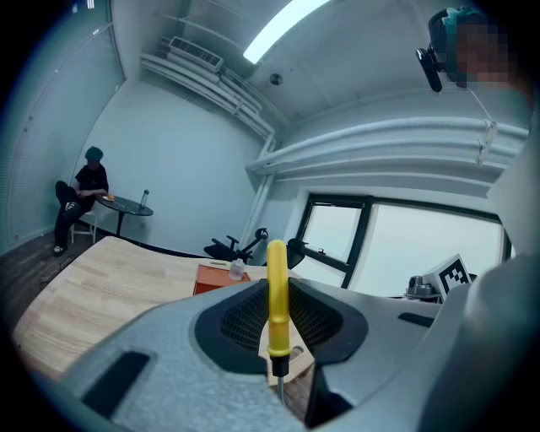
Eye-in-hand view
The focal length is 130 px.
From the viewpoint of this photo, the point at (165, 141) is 1492 millimeters away.
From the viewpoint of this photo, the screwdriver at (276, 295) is 96 millimeters away.
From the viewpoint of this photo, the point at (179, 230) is 1856 millimeters away.
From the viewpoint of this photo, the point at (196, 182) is 1923 millimeters away.
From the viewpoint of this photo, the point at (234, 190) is 2368 millimeters away.
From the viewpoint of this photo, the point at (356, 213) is 1442 millimeters away.
